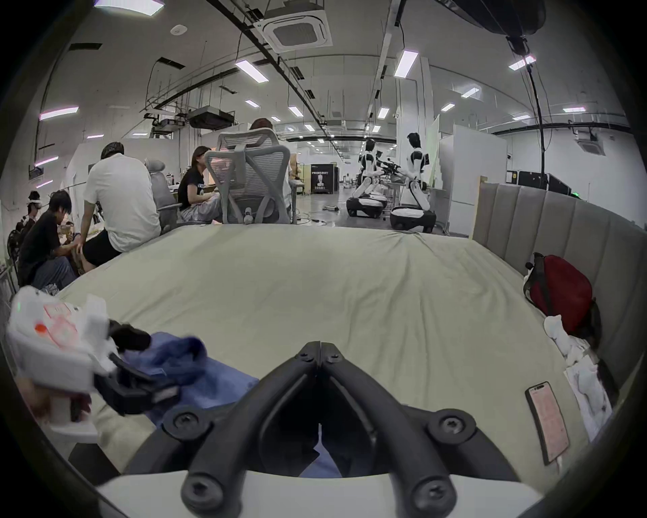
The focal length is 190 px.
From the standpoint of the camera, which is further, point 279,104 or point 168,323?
point 279,104

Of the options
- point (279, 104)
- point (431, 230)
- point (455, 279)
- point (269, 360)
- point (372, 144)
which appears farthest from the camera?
point (279, 104)

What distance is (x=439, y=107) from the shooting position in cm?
442.6

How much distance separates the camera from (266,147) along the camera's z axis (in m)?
0.91

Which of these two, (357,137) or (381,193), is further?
(357,137)

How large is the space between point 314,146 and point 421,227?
600.1 cm

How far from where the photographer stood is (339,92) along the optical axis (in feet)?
18.31

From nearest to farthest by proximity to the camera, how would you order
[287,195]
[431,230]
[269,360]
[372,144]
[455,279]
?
1. [269,360]
2. [455,279]
3. [287,195]
4. [431,230]
5. [372,144]

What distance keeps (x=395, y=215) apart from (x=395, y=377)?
2780 mm

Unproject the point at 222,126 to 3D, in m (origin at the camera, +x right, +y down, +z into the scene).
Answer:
(-3.788, -4.986, 5.435)

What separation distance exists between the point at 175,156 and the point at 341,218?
23.208 feet

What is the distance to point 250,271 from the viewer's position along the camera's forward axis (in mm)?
547

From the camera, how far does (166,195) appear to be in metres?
1.45

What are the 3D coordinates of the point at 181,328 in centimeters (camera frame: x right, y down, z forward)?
(-29.2, 14.3, 30.9)

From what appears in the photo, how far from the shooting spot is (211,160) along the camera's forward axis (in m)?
0.88

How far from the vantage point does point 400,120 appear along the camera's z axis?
4.40 m

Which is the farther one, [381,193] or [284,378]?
[381,193]

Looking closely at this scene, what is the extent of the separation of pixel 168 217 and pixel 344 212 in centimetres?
334.7

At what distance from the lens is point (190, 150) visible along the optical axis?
17.812 ft

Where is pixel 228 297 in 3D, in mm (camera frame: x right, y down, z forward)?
(-232, 93, 424)

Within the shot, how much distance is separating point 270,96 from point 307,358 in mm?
8202

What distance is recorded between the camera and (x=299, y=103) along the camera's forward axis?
5.71m

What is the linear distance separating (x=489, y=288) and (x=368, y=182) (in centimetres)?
339.4
